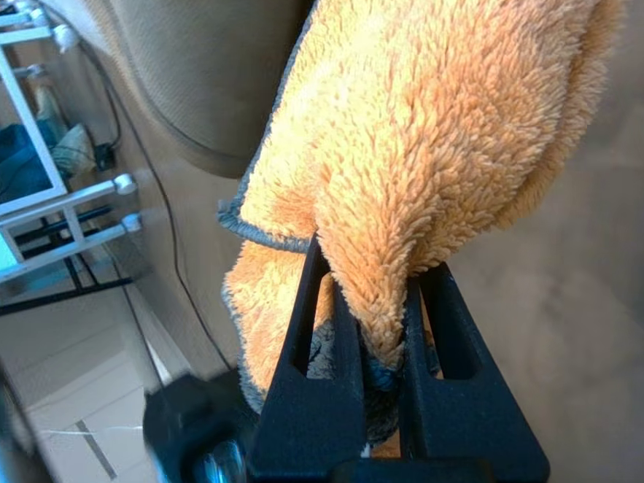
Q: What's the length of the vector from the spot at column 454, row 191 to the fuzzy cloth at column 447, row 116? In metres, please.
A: roughly 0.014 meters
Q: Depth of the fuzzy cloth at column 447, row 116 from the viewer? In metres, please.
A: Looks like 0.090 meters.
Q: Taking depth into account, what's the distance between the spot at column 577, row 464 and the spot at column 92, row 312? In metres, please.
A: Straight line: 2.433 meters.
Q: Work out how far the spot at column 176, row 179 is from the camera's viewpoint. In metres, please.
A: 0.900 meters or so.
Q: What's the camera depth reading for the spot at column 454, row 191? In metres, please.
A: 0.092 meters from the camera.
